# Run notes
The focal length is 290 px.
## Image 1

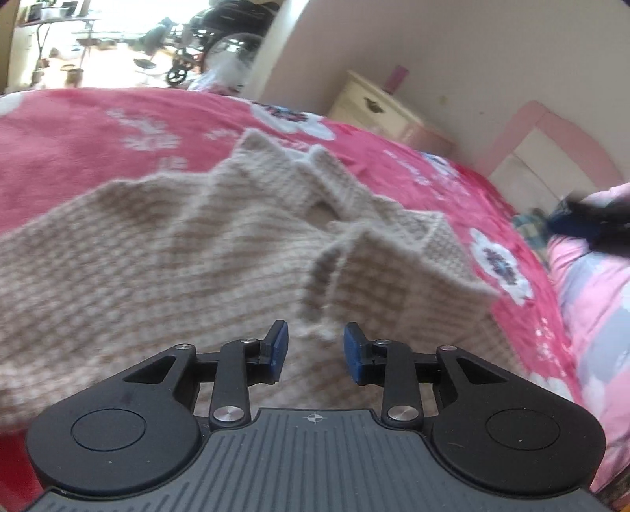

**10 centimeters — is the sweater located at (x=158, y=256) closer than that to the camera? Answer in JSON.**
{"answer": false}

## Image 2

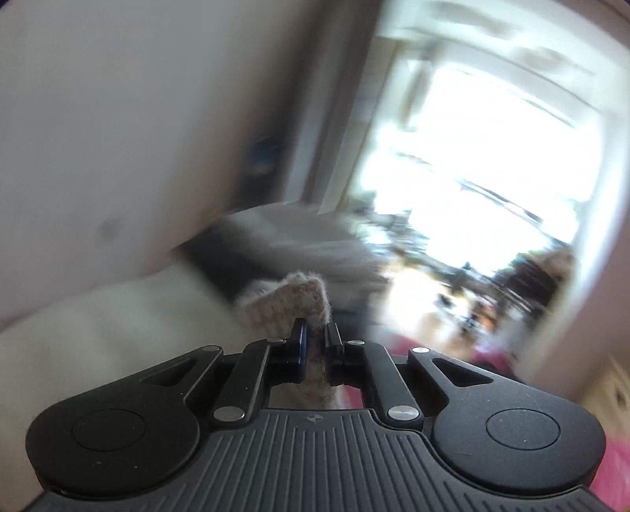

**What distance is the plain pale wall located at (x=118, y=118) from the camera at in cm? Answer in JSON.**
{"answer_cm": 71.6}

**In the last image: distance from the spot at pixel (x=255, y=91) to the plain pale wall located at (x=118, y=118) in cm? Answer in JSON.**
{"answer_cm": 67.5}

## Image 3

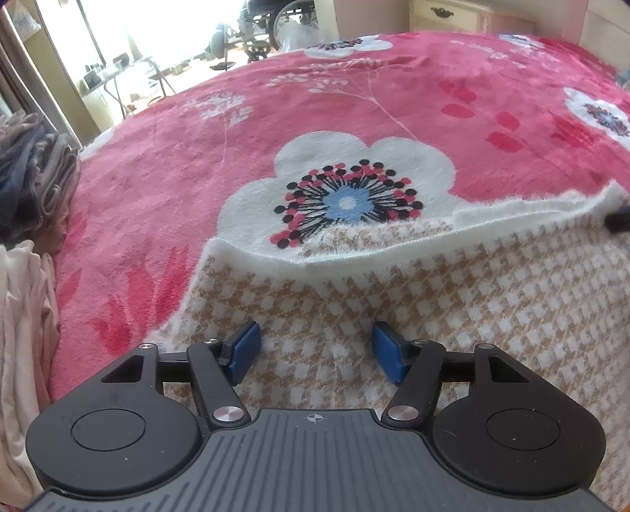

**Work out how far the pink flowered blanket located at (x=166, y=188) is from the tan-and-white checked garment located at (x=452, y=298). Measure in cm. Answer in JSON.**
{"answer_cm": 32.8}

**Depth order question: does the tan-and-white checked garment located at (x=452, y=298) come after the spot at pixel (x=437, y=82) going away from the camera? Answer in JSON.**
{"answer": false}

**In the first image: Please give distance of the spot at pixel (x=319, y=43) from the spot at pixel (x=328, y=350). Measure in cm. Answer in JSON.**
{"answer_cm": 158.2}

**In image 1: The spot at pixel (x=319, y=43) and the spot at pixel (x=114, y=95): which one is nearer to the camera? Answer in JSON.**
{"answer": "spot at pixel (x=114, y=95)"}

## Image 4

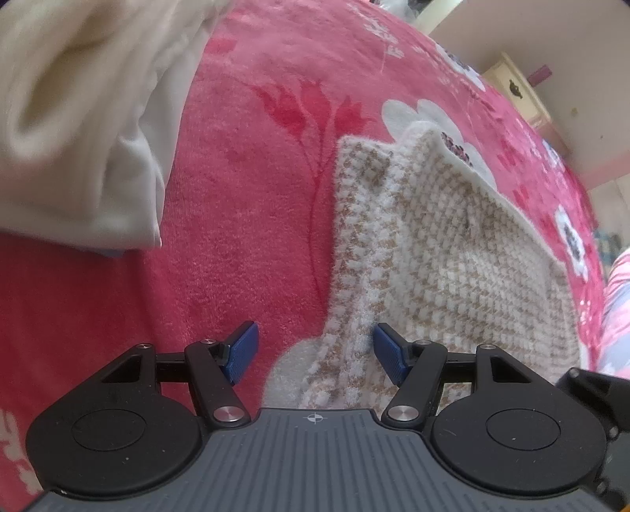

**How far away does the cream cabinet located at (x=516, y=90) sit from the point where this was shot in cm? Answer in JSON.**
{"answer_cm": 108.1}

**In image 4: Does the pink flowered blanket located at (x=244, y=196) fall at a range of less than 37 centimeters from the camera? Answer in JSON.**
{"answer": true}

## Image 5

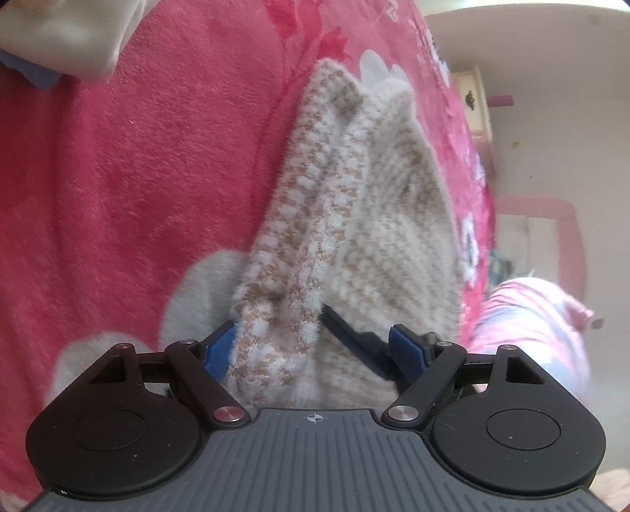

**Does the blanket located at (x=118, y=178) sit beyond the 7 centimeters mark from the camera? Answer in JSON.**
{"answer": true}

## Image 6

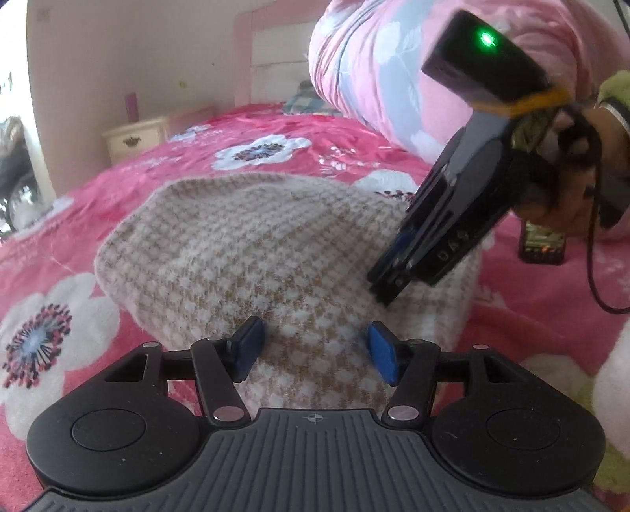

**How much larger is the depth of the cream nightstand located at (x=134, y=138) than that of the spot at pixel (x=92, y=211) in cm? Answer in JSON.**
{"answer_cm": 70.3}

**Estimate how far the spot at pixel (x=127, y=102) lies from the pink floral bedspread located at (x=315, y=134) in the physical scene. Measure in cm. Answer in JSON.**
{"answer_cm": 116.4}

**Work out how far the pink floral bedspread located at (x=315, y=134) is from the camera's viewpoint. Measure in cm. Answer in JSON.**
{"answer_cm": 75.5}

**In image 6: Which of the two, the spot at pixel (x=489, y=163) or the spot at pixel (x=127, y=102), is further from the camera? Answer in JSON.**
{"answer": "spot at pixel (x=127, y=102)"}

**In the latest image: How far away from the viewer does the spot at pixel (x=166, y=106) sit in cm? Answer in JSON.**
{"answer_cm": 143.9}

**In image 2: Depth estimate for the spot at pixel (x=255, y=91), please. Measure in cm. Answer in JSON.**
{"answer_cm": 119.0}

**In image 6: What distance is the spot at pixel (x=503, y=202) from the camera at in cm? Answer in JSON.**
{"answer_cm": 12.1}

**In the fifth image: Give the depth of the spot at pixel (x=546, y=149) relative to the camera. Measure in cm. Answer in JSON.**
{"answer_cm": 132.1}

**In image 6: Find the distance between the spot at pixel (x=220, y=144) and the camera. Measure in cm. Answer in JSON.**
{"answer_cm": 77.0}

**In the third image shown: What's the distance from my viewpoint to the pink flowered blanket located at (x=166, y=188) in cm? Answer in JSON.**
{"answer_cm": 31.7}

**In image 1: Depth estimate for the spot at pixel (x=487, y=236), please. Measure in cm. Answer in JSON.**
{"answer_cm": 69.1}

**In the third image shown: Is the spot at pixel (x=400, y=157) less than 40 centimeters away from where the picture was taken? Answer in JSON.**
{"answer": true}

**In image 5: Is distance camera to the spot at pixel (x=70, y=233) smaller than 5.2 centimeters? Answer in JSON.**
{"answer": false}

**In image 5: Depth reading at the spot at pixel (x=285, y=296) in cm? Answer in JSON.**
{"answer_cm": 14.7}

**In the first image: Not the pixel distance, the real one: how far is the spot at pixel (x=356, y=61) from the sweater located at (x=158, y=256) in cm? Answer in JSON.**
{"answer_cm": 166.3}

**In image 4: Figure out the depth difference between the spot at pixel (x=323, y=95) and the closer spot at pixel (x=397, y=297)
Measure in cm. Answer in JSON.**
{"answer_cm": 9.2}

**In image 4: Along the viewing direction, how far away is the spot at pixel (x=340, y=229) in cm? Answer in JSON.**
{"answer_cm": 20.6}

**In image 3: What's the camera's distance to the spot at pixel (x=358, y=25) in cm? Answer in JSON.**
{"answer_cm": 119.7}

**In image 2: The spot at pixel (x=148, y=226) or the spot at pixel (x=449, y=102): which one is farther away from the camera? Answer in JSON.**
{"answer": "spot at pixel (x=449, y=102)"}

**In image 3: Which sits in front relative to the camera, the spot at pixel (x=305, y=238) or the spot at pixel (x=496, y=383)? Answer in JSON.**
{"answer": "spot at pixel (x=496, y=383)"}

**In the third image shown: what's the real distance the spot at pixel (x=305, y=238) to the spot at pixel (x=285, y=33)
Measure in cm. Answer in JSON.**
{"answer_cm": 183.0}

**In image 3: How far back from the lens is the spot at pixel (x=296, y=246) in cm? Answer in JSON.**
{"answer_cm": 23.8}

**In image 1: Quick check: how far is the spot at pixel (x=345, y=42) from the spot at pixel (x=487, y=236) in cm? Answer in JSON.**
{"answer_cm": 129.5}

